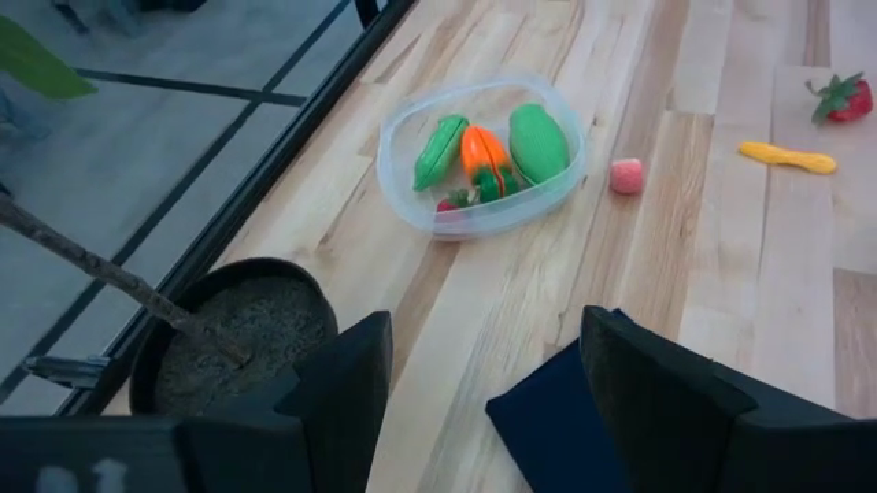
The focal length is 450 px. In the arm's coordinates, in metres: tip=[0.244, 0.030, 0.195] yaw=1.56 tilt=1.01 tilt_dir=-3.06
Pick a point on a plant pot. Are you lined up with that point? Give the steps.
Plant pot: at (166, 363)
Going straight down, the gripper lands at: (511, 483)
Offset right in the picture ≈ -0.205 m
Offset up in the picture ≈ 0.059 m
Picture right, in the arm's axes = (cos(yaw), sin(yaw)) = (cos(1.56), sin(1.56)) = (0.011, 1.000)
Picture up, in the arm's axes = (-sin(yaw), cos(yaw)) = (-1.000, 0.011)
Move = offset right * picture right + offset up * picture up = -0.205 * (0.011, 1.000) + 0.059 * (-1.000, 0.011) = (-0.061, -0.204) m
New position = tip + move = (0.244, 0.030) + (-0.061, -0.204) = (0.183, -0.174) m
Length of the move = sqrt((-0.061)^2 + (-0.204)^2) = 0.213 m
Lined up (within 0.02 m)? 0.213 >= 0.02, so no
